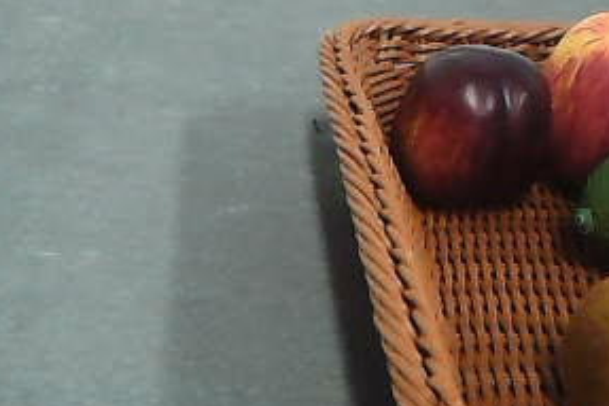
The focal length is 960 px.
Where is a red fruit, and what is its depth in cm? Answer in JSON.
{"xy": [472, 122], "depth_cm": 36.5}
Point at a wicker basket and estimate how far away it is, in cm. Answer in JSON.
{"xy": [476, 292], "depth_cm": 34.7}
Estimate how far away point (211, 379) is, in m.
0.312
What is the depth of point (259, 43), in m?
0.567
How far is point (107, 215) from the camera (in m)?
0.393
